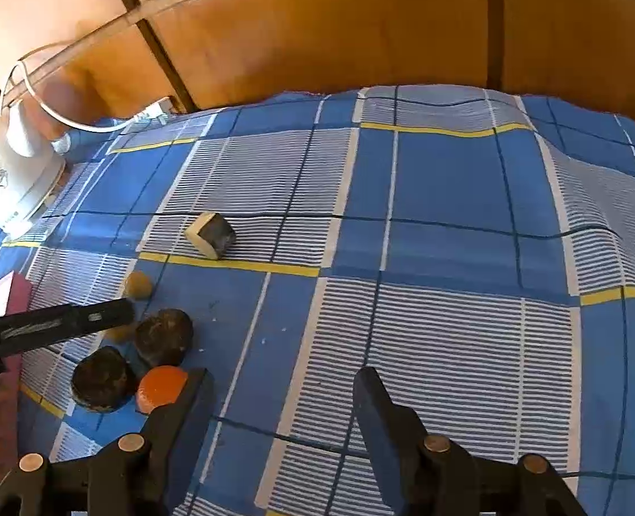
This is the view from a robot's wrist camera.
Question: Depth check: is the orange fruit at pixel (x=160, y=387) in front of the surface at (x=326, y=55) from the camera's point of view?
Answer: Yes.

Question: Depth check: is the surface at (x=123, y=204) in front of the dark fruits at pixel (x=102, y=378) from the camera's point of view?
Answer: No.

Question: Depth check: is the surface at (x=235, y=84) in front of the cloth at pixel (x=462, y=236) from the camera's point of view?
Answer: No.

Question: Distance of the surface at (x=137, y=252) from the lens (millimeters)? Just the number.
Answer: 286

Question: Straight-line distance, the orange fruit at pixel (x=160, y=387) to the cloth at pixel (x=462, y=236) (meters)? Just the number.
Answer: 0.216

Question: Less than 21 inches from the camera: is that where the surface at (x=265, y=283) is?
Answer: Yes.

